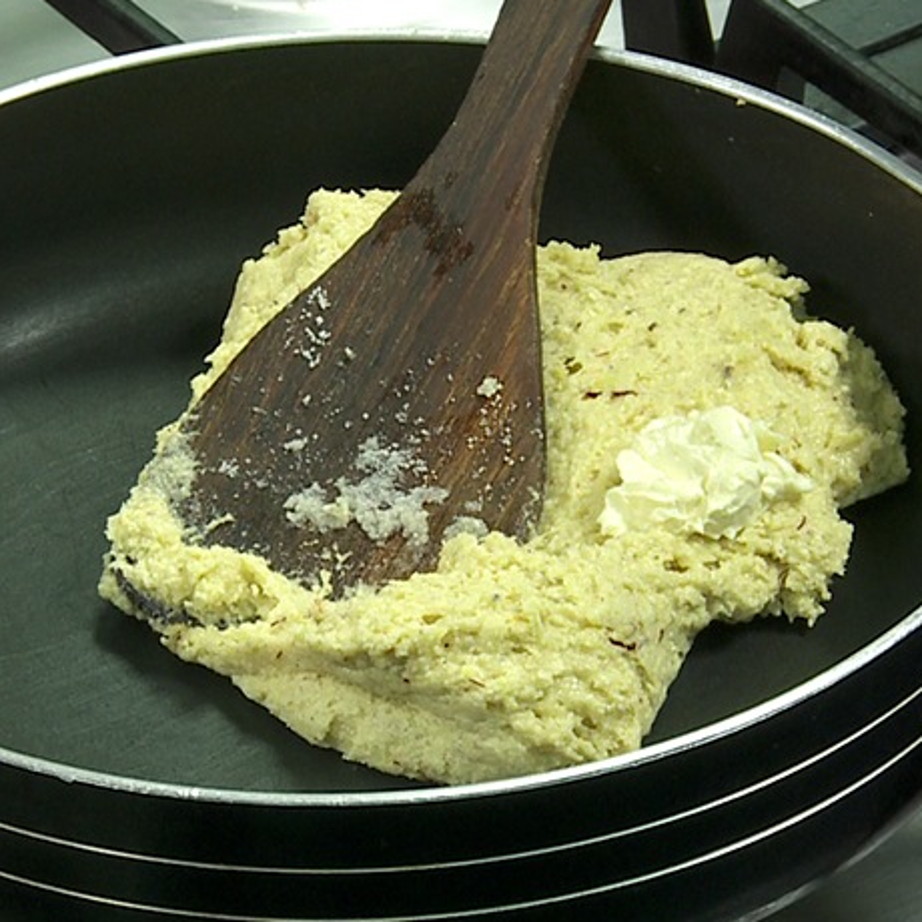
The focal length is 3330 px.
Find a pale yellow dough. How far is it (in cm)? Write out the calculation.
Location: (570, 582)
Endpoints: (209, 666), (882, 377)
Span in pixels = sqrt((882 - 209)^2 + (666 - 377)^2) = 732 px
Real span: about 12.3 cm
Distance = focal length * real span / span in pixels = 3330 * 12.3 / 732 = 56.0 cm
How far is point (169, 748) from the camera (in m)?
0.557
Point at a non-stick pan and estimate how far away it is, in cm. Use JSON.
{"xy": [141, 770], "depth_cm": 55.2}
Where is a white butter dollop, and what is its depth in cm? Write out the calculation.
Location: (698, 476)
Endpoints: (606, 494), (790, 464)
Span in pixels = sqrt((790 - 606)^2 + (494 - 464)^2) = 186 px
Real span: about 3.1 cm
Distance = focal length * real span / span in pixels = 3330 * 3.1 / 186 = 55.5 cm
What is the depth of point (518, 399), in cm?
58.1
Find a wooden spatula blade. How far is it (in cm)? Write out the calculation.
Location: (377, 411)
Endpoints: (237, 548), (530, 267)
Span in pixels = sqrt((530 - 237)^2 + (548 - 267)^2) = 406 px
Real span: about 7.1 cm
Distance = focal length * real span / span in pixels = 3330 * 7.1 / 406 = 58.2 cm
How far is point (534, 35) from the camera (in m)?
0.601
